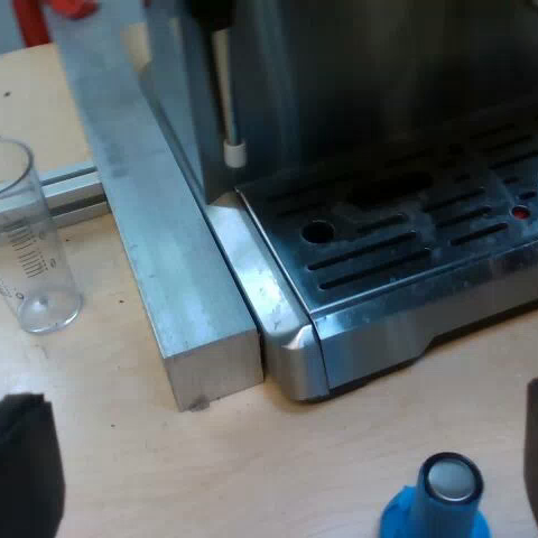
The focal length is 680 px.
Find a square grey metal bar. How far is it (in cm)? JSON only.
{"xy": [174, 280], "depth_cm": 38.2}
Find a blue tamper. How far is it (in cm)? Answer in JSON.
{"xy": [437, 499], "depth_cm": 26.9}
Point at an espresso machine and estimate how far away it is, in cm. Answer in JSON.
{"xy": [443, 224], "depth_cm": 39.0}
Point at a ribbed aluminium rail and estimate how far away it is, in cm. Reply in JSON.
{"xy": [73, 195], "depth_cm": 48.0}
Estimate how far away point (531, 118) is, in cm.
45.1
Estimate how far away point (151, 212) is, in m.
0.42
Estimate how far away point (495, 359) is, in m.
0.39
